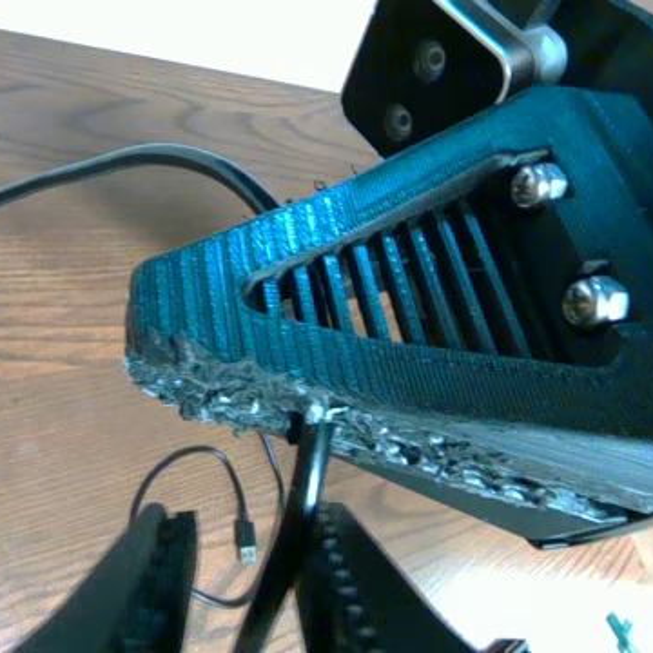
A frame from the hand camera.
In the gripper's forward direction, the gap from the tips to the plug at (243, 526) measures three hundred eleven millimetres.
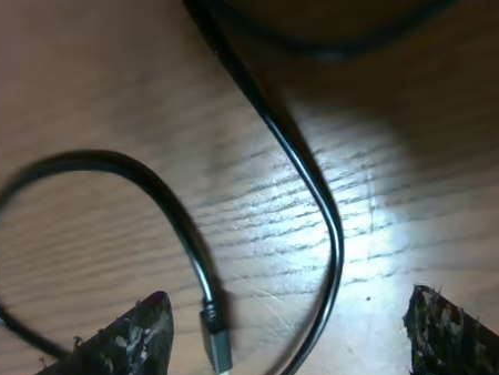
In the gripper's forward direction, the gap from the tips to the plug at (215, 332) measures thirty-seven millimetres.
